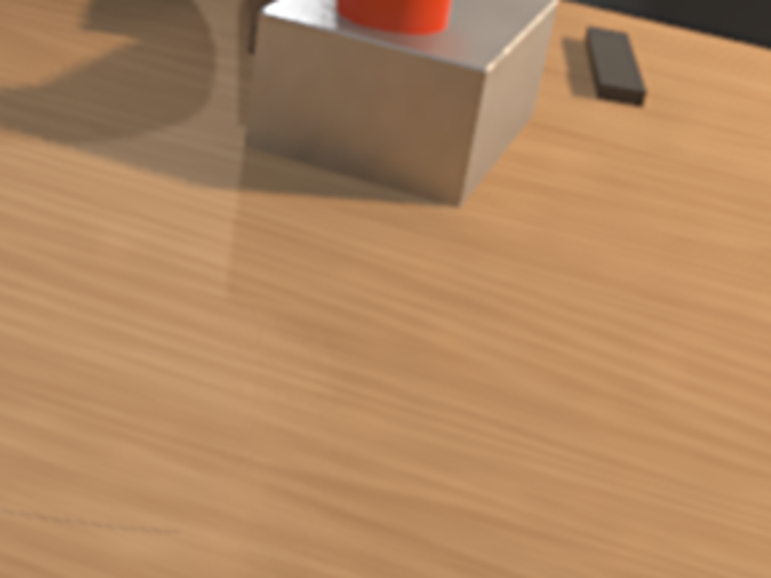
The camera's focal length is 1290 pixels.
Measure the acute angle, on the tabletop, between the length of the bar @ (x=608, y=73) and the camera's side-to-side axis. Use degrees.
86
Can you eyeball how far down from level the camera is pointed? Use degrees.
28
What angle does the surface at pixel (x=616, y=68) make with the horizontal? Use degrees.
0
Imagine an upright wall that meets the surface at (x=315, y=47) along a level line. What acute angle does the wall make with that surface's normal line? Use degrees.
90
